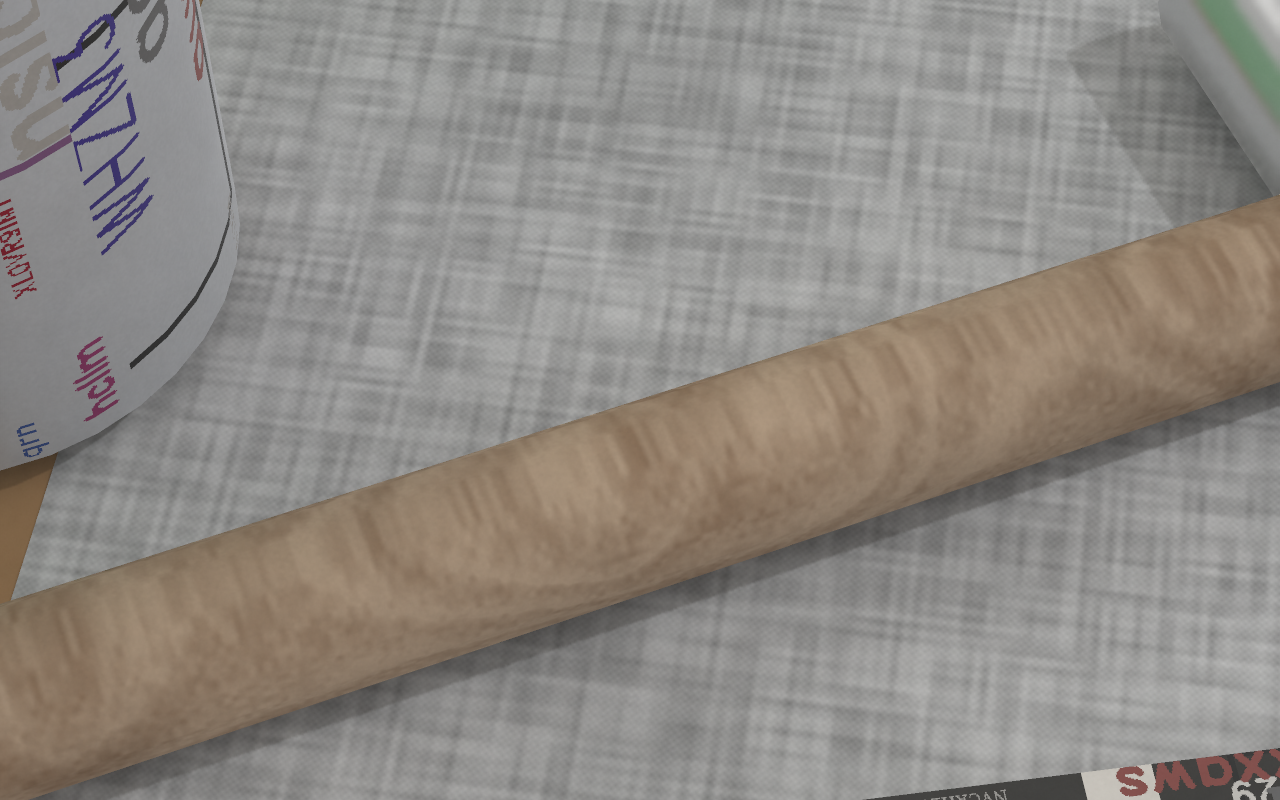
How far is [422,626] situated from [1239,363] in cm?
11.7

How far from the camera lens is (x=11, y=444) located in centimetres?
40.7

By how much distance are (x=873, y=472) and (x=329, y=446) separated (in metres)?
0.079

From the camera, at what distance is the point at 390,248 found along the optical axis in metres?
0.440

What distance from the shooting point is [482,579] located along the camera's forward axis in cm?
38.2

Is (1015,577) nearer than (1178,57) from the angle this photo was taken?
Yes

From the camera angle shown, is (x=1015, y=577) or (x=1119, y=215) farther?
(x=1119, y=215)

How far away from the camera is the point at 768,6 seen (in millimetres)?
467

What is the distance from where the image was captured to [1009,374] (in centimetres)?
39.6

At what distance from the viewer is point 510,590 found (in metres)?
0.383

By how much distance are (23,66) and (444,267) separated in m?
0.096

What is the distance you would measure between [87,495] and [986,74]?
5.94 inches

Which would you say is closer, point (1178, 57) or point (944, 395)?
point (944, 395)

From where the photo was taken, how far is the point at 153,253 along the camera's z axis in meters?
0.399

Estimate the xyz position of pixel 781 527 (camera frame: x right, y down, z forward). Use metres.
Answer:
(0.019, 0.017, 0.393)

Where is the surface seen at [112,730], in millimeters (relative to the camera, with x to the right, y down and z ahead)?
(-66, 41, 373)

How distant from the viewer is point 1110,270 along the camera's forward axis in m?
0.405

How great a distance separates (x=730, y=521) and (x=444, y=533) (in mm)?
38

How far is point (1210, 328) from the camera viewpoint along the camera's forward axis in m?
0.402

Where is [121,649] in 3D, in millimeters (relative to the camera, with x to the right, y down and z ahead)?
(-65, 31, 372)

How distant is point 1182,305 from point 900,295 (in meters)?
0.048
